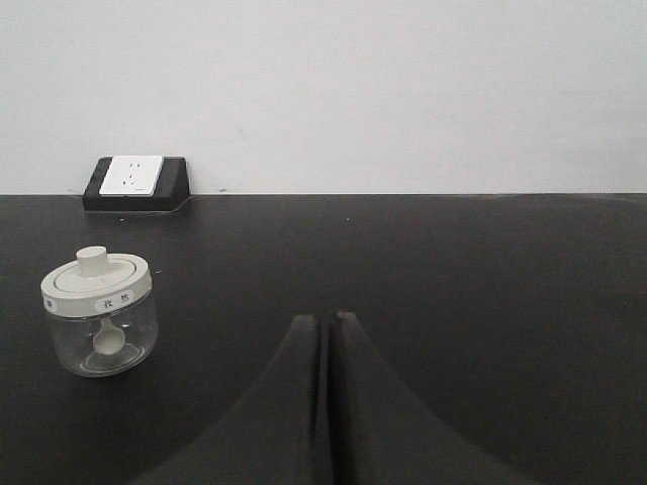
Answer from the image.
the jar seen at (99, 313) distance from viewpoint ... 37.8 cm
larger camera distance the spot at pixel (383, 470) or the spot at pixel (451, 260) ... the spot at pixel (451, 260)
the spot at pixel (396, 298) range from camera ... 53.3 cm
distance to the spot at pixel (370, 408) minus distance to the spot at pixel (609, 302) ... -44.2 cm
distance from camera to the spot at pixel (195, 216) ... 77.6 cm
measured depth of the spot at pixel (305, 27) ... 77.6 cm
